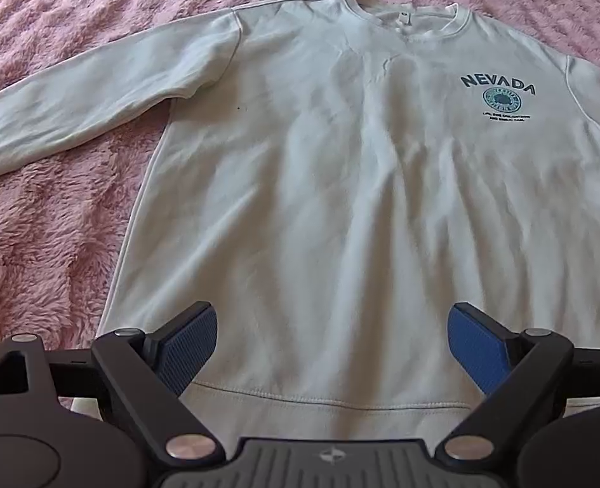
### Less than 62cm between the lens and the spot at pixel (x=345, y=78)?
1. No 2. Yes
2

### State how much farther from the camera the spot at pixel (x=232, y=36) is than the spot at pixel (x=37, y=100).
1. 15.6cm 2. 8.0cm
2

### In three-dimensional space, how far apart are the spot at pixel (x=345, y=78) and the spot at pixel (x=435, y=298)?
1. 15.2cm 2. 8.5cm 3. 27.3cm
3

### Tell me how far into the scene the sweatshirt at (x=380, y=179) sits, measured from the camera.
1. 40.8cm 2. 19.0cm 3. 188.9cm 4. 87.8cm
1

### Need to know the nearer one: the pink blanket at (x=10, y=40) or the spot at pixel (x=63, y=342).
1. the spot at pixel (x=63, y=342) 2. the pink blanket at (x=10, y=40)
1

